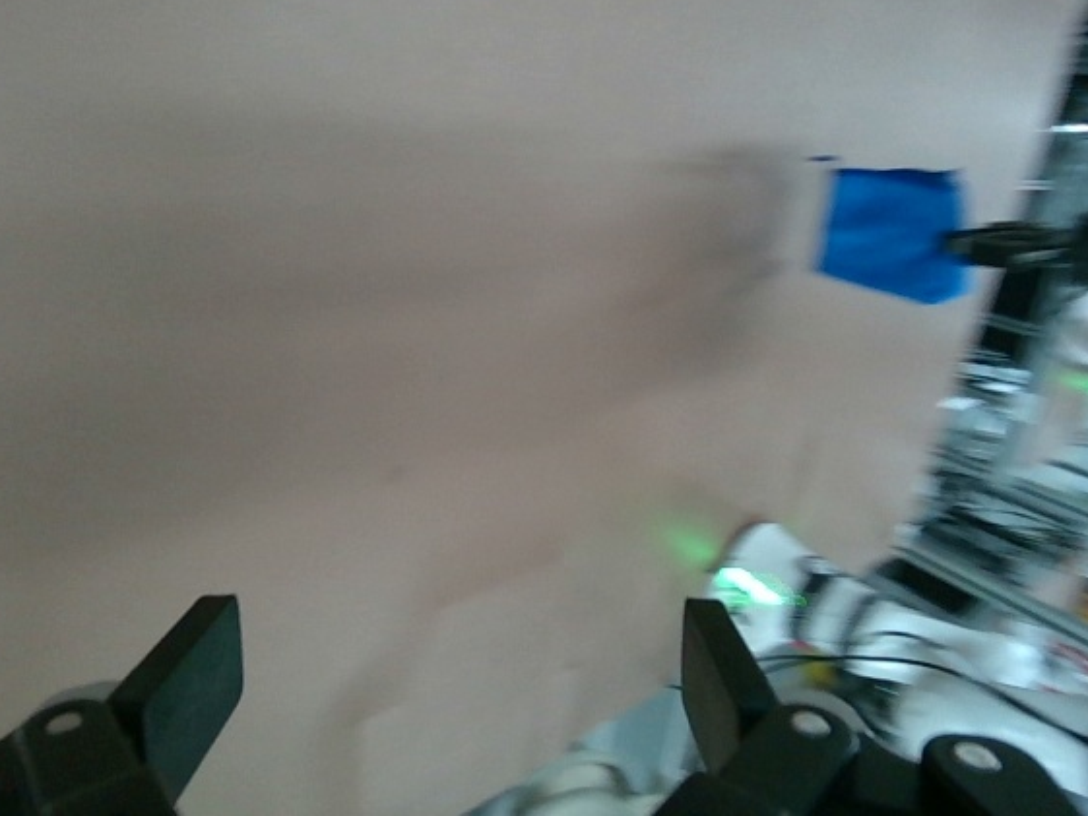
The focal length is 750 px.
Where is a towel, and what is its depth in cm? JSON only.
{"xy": [889, 229], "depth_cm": 77.2}
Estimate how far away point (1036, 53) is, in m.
1.27
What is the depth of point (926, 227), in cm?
74.8
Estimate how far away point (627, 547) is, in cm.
96.5
